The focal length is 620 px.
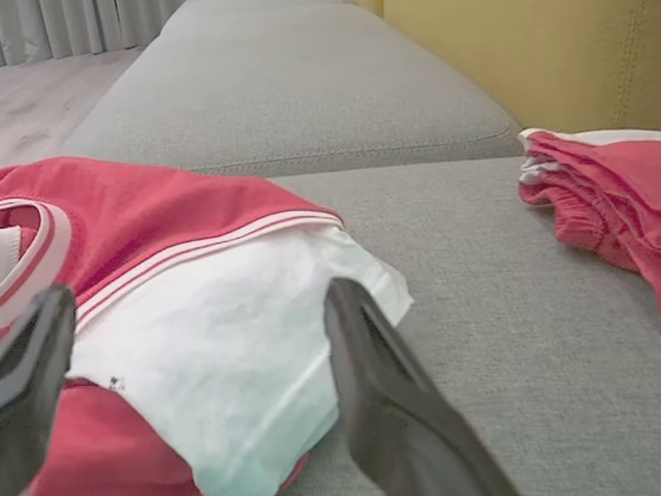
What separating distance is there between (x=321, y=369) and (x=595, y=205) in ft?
0.589

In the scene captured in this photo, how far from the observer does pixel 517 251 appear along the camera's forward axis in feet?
1.153

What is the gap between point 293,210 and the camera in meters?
0.289

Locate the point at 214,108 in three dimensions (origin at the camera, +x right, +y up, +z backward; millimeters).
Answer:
(-139, 169, -734)

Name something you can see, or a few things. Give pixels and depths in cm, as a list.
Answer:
- garment [165,215]: 28.1 cm

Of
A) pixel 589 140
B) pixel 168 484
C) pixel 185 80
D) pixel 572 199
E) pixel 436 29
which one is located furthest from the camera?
pixel 436 29

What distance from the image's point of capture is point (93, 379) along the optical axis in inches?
7.93

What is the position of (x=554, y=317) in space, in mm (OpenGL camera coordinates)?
(96, -31, -298)

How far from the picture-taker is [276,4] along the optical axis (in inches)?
65.00

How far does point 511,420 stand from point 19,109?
105.30 inches

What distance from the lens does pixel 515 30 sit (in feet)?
2.597

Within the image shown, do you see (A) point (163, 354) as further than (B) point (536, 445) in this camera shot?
No

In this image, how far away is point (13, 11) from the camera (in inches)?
134.40

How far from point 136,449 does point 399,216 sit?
0.243 m

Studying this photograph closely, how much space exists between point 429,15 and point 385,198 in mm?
847

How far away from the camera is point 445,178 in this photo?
18.26 inches

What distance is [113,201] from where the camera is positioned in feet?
0.938

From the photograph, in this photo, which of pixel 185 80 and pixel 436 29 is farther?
pixel 436 29
